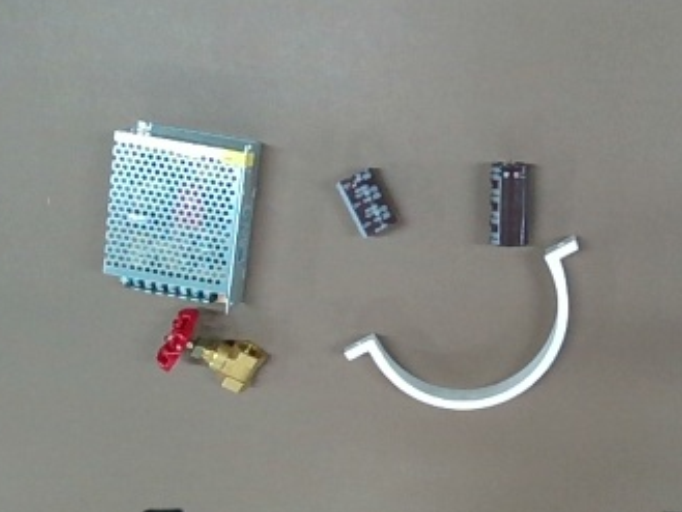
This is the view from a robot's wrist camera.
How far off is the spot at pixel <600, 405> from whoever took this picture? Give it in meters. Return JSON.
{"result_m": 0.622}
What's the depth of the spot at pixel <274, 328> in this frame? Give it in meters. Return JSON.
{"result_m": 0.665}
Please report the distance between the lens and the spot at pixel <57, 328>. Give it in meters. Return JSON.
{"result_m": 0.701}
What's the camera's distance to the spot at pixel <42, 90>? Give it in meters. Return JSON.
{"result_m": 0.664}
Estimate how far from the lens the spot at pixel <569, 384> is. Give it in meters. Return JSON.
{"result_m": 0.625}
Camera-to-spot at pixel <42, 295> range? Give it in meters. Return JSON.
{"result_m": 0.698}
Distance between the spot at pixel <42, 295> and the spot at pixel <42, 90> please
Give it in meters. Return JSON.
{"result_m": 0.164}
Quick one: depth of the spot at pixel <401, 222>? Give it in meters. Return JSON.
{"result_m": 0.628}
